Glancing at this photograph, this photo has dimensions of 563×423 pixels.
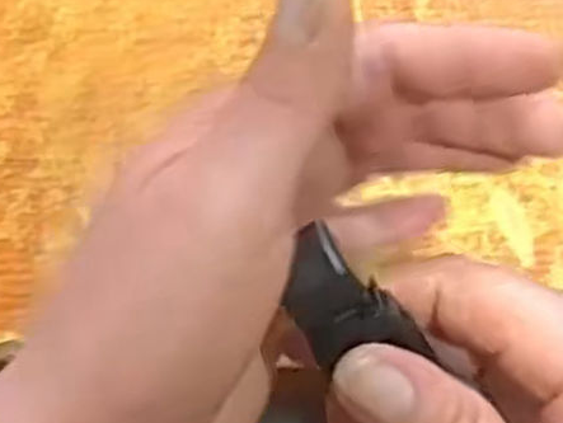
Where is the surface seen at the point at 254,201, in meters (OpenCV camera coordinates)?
(-0.005, -0.002, 0.206)

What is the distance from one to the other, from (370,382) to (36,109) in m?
0.189

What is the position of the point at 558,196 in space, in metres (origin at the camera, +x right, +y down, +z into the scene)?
(0.098, -0.006, 0.354)

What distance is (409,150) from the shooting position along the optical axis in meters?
0.277

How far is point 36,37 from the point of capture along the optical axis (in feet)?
1.253

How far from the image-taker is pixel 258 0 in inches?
15.37

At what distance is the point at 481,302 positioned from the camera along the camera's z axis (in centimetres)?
24.3

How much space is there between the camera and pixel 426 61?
0.239 m

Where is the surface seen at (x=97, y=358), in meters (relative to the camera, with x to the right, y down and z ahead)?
(-0.038, 0.030, 0.208)

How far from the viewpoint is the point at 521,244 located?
344mm

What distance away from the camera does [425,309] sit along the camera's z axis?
0.813ft

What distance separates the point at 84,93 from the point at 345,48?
0.180 m

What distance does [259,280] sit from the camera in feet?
0.689

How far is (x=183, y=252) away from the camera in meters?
0.205
